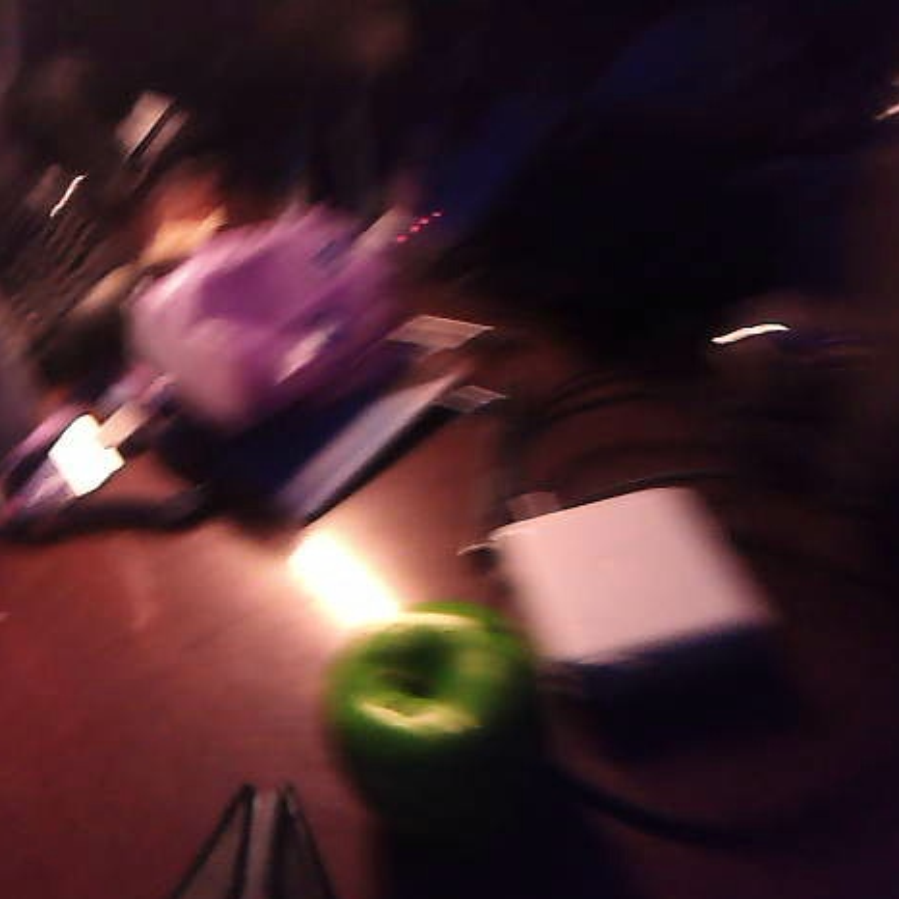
<question>Relative to the hand, does the apple fall on the left or right?</question>
<answer>Right.</answer>
<question>How far forward along the gripper's pointing direction does the apple sit relative to the gripper's fingertips?</question>
<answer>14.3 centimetres.</answer>
